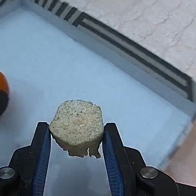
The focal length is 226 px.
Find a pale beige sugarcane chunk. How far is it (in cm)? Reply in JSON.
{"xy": [77, 129], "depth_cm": 11.3}
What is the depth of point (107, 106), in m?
0.173
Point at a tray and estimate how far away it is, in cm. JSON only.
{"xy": [129, 53], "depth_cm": 18.1}
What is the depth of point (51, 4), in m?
0.221
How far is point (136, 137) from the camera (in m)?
0.155
